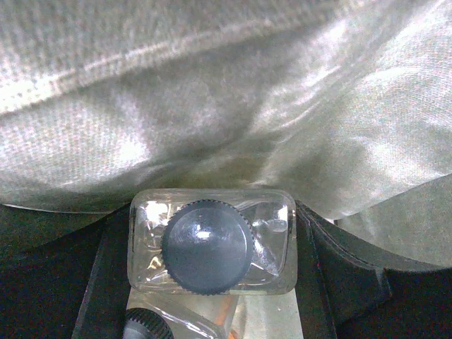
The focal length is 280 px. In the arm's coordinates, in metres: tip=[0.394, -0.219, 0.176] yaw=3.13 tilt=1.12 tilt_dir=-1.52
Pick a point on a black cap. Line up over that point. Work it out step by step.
Black cap: pixel (212, 244)
Where the gripper would land: (215, 207)
Gap right in the image ≈ 0.008 m
Gap up in the image ≈ -0.019 m
Image right, in the arm's axes = (cos(yaw), sin(yaw)) = (cos(3.13), sin(3.13)) = (-1.000, 0.012)
Image up, in the arm's axes = (-sin(yaw), cos(yaw)) = (-0.012, -1.000)
Move = gap right × image right + gap up × image up = 0.008 × (-1.000, 0.012) + (-0.019) × (-0.012, -1.000) = (-0.008, 0.019) m
New position = tip + move = (0.394, -0.219) + (-0.008, 0.019) = (0.386, -0.200) m
Distance to move = √((-0.008)² + 0.019²) = 0.021 m
Lined up before moving (within 0.02 m)? 0.021 ≥ 0.02, so no
